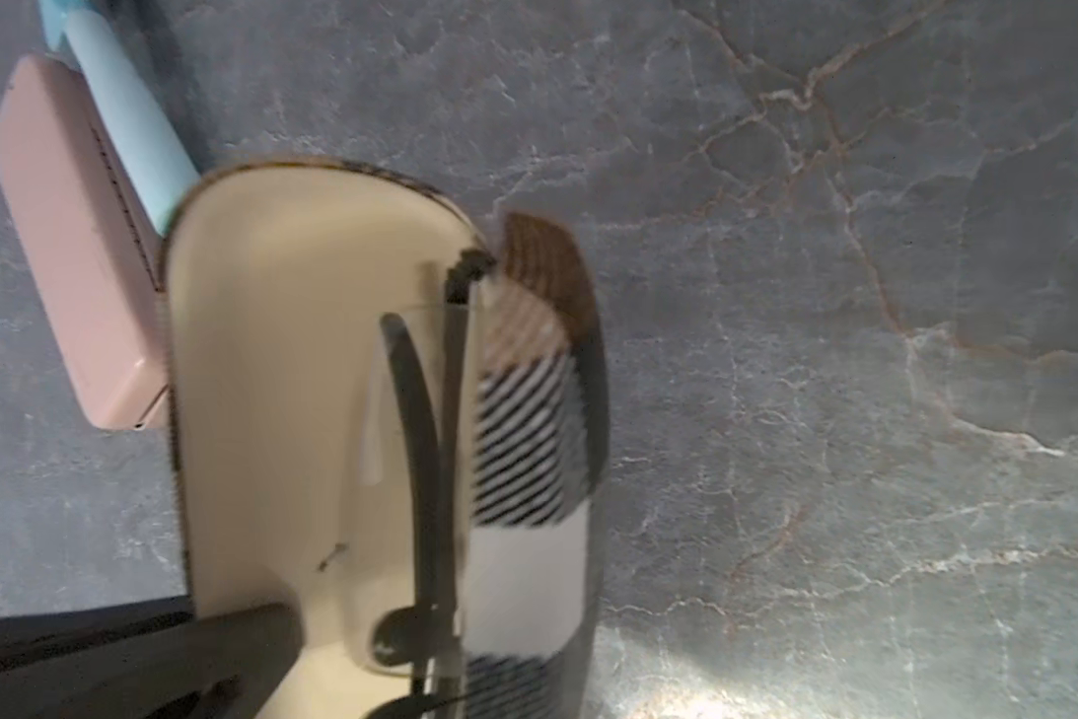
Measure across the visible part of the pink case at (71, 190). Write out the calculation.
Physical size ≈ 17.4 cm
Edges: (23, 58), (156, 424)
Size in pixels = √((156 − 23)² + (424 − 58)²) = 389 px
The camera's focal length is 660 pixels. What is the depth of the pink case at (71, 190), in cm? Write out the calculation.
Depth = focal length × physical size / size in pixels = 660 × 17.4 / 389 = 29.5 cm
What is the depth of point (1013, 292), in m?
0.156
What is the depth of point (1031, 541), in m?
0.158
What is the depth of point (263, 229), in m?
0.116
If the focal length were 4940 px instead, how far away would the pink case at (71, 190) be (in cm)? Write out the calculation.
Depth = focal length × physical size / size in pixels = 4940 × 17.4 / 389 = 221.0 cm
